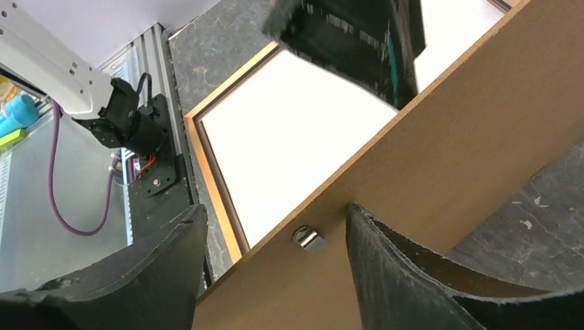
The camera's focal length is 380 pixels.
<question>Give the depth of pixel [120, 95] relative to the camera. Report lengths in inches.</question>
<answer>20.8 inches</answer>
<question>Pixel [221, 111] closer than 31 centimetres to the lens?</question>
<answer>No</answer>
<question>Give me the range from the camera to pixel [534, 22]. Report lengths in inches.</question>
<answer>5.7 inches</answer>
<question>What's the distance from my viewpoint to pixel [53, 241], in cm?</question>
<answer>67.0 centimetres</answer>
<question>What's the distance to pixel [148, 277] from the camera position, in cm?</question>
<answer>8.2 centimetres</answer>
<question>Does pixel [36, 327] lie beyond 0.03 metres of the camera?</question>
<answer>Yes</answer>
